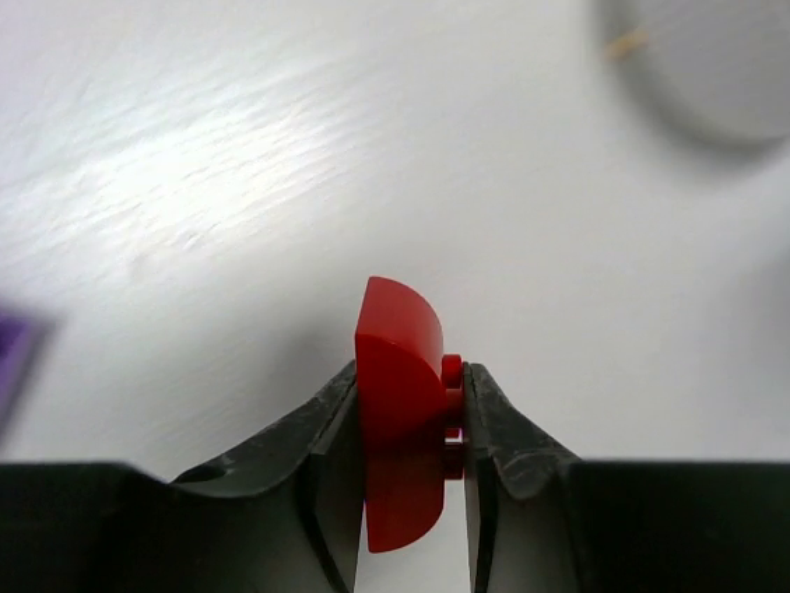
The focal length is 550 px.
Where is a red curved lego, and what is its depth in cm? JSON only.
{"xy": [408, 383], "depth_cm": 12.2}
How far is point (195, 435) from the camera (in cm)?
21.3
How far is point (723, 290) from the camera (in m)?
0.309
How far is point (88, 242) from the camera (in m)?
0.195
